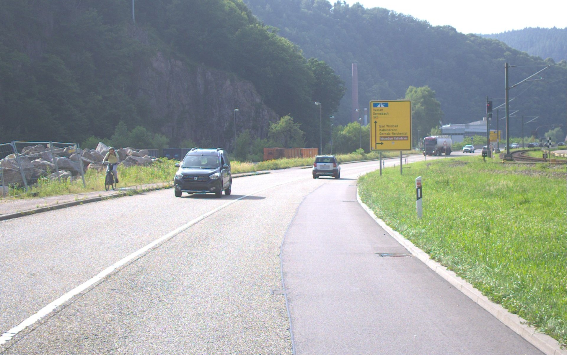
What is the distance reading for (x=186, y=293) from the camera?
462 inches

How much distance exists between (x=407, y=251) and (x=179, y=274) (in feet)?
16.6

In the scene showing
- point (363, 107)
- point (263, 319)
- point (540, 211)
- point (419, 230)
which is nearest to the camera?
point (263, 319)

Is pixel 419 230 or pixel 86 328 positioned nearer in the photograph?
pixel 86 328

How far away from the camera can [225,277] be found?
43.4 ft

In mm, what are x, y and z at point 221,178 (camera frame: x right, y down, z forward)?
(-2229, 183, 37667)

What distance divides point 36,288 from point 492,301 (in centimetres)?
525

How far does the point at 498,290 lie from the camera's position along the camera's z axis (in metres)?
10.6

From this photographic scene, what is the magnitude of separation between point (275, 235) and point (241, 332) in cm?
1149

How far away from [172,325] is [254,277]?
3831 millimetres

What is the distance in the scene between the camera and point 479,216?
2078 cm

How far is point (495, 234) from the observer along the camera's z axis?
16.2 m

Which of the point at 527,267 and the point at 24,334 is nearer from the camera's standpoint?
the point at 24,334

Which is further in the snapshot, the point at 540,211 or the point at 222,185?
the point at 222,185

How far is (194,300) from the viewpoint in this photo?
11191 millimetres

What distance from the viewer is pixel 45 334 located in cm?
895

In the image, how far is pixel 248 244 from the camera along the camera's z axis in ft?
60.6

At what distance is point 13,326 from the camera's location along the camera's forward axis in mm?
9209

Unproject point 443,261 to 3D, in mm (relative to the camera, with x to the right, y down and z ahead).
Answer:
(2280, 1234, 14295)

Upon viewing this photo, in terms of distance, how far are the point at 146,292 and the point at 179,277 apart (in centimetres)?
164

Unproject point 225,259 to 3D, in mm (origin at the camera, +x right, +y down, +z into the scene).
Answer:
(-874, 1308, 15690)

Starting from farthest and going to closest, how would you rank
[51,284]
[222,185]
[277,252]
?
[222,185], [277,252], [51,284]

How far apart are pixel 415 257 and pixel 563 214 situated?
20.7ft
